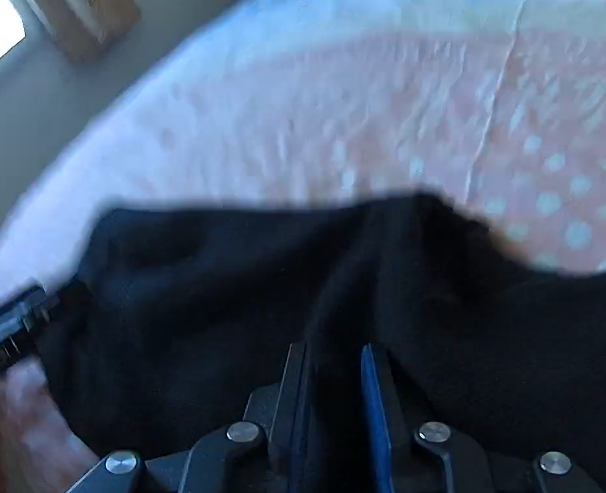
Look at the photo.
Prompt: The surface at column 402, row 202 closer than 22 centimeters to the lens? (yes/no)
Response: yes

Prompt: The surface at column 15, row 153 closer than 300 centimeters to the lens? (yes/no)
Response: yes

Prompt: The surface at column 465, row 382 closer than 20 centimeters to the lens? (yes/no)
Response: yes

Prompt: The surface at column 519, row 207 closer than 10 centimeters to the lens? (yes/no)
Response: no

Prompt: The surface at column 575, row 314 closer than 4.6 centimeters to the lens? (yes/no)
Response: no

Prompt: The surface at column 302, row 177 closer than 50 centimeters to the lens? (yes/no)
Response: yes

